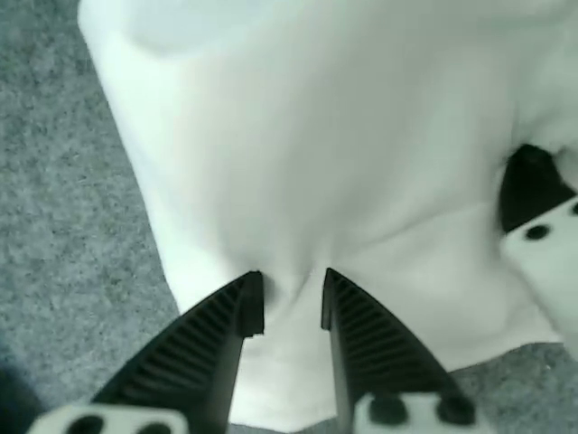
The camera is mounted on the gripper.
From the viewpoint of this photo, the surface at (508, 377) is 7.4 in away.
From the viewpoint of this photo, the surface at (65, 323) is 6.7 in away.
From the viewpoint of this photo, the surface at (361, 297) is 4.6 in away.
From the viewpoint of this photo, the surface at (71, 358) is 7.0 in away.
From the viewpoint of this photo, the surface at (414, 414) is 2.9 in away.
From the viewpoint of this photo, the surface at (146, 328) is 6.8 in away.
